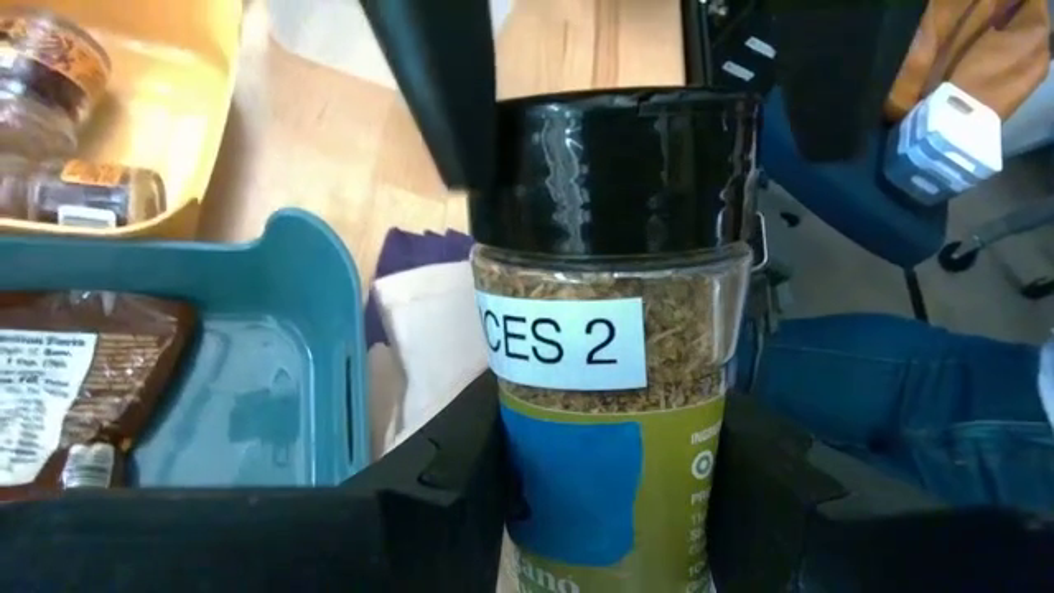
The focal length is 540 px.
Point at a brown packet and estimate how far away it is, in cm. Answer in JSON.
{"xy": [66, 396], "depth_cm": 20.5}
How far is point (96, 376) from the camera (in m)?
0.210
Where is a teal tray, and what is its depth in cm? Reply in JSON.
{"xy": [313, 330], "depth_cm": 24.3}
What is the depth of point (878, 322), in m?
0.733
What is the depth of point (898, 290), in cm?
187.0
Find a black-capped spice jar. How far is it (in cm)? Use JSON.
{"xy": [606, 330], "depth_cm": 7.0}
